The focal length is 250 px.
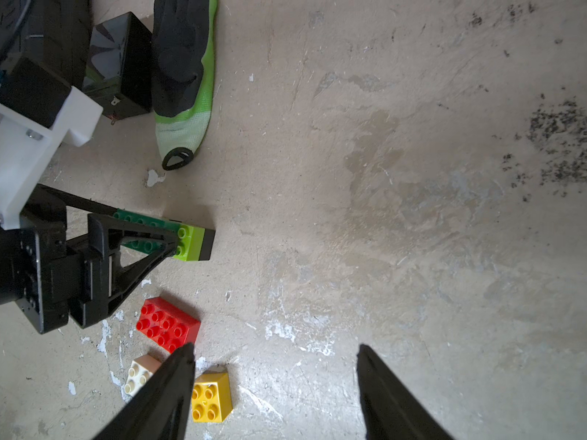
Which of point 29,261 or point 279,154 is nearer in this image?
point 29,261

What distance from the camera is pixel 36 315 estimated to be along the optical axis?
0.446 feet

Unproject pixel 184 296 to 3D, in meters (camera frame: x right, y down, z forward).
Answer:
(-0.121, 0.078, 0.265)

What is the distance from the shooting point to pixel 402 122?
227mm

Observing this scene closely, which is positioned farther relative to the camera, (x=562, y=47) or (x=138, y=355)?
(x=138, y=355)

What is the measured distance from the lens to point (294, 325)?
0.755 ft

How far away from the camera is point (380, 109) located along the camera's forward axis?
9.18 inches

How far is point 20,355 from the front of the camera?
0.33 meters

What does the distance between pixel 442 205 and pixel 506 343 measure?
9.9 cm

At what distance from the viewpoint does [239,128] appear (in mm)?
271

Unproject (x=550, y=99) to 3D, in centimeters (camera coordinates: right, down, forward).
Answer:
(18.8, -8.3, 20.2)

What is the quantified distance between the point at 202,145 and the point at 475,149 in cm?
26.1

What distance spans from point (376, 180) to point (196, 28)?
0.854 ft

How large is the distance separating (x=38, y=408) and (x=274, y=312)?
36.9 centimetres

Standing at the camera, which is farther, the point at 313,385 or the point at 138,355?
the point at 138,355

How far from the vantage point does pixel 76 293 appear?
148 millimetres

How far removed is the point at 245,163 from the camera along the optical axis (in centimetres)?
26.3
